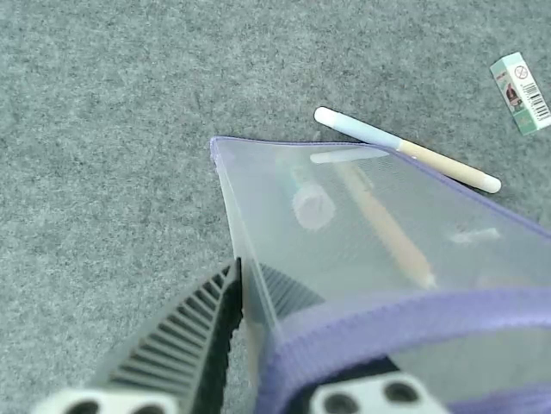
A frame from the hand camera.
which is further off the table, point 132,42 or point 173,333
point 173,333
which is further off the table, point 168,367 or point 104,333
point 168,367
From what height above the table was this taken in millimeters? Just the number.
267
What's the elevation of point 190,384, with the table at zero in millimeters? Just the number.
179
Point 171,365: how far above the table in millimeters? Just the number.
174
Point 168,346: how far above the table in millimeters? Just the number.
169
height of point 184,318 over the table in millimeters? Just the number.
160
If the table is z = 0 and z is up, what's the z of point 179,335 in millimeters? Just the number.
166
